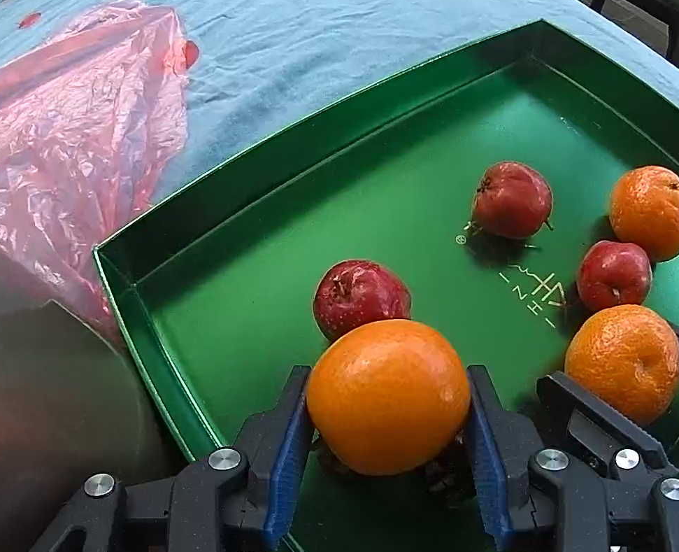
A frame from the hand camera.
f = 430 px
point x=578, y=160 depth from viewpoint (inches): 8
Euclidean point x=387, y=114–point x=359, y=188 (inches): 2
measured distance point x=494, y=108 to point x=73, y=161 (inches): 10
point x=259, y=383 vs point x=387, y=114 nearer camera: point x=259, y=383
